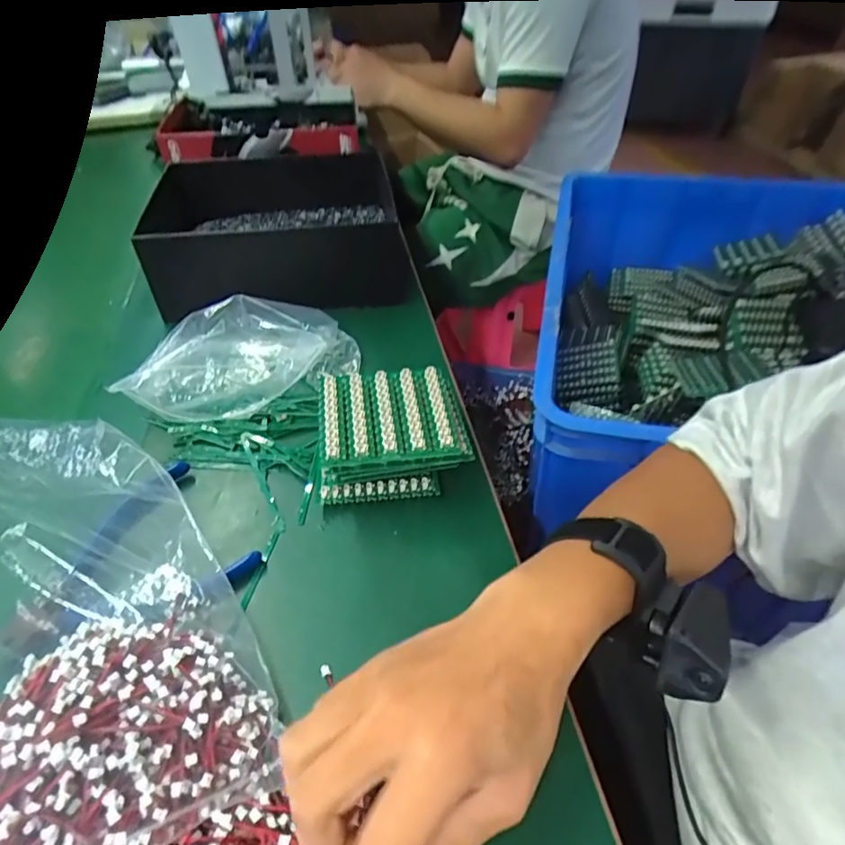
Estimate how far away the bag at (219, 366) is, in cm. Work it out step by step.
Edges: (135, 402), (331, 317)
Physical size ~ 16.8 cm
Apparent size = sqrt((331 - 135)**2 + (402 - 317)**2) = 214 px
Focal length ~ 540 px
Distance from the camera = focal length * physical size / apparent size = 540 * 16.8 / 214 = 42.4 cm
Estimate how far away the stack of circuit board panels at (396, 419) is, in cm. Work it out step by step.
Edges: (320, 421), (465, 421)
Physical size ~ 10.1 cm
Apparent size = 465 - 320 = 145 px
Distance from the camera = focal length * physical size / apparent size = 540 * 10.1 / 145 = 37.6 cm
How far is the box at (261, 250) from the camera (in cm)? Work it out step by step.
Edges: (133, 247), (398, 225)
Physical size ~ 28.4 cm
Apparent size = sqrt((398 - 133)**2 + (247 - 225)**2) = 266 px
Distance from the camera = focal length * physical size / apparent size = 540 * 28.4 / 266 = 57.7 cm
